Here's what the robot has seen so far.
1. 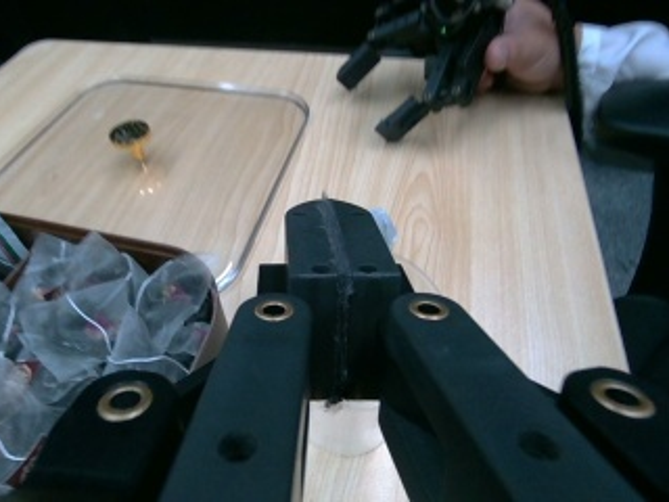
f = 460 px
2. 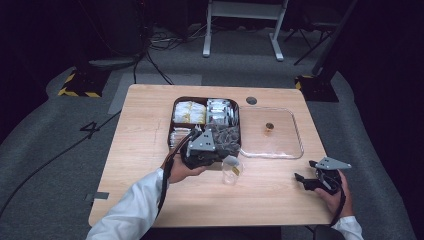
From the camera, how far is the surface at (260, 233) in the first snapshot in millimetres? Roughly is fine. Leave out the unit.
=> 326
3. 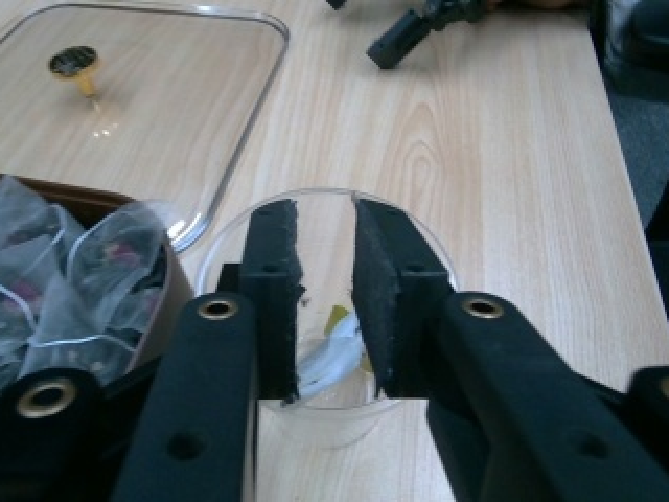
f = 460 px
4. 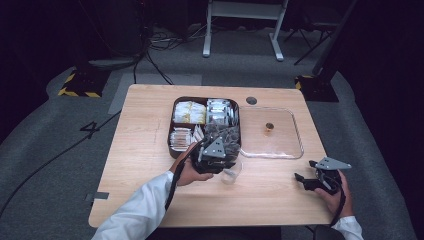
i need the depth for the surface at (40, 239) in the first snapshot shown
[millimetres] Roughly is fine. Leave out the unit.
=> 239
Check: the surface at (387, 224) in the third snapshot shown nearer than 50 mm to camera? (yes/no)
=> no
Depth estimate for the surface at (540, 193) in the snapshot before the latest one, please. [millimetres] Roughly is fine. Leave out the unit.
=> 270
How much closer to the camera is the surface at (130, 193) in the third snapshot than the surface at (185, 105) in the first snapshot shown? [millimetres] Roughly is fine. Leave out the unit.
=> 166
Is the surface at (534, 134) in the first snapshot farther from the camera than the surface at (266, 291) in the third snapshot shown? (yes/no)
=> yes
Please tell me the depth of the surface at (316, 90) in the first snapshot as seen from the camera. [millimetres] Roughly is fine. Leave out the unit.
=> 446
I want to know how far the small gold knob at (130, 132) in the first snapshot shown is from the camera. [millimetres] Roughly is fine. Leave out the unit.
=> 349
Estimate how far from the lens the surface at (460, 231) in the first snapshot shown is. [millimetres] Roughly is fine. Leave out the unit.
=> 328
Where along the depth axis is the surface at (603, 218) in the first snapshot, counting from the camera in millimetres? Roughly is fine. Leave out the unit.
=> 1217
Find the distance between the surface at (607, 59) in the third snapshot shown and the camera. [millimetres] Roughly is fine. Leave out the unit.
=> 358
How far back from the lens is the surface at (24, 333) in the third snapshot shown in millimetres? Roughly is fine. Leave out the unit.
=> 149
